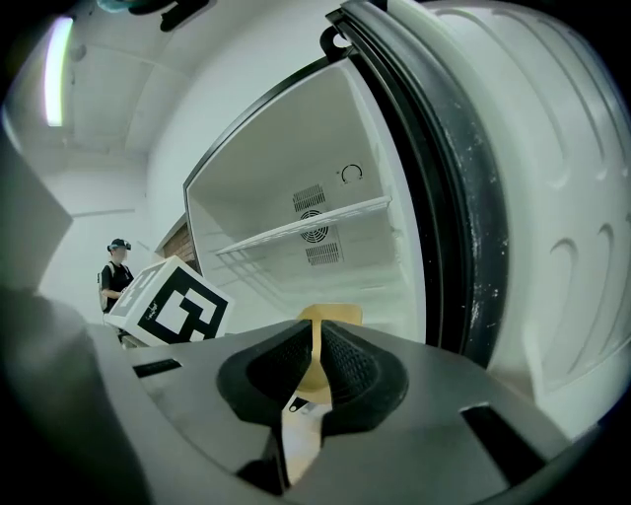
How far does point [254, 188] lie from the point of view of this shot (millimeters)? 368
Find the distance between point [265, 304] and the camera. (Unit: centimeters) 41.6
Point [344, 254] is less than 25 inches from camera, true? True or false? true
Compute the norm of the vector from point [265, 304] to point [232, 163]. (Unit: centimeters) 37.4
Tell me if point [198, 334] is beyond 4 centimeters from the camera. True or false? true
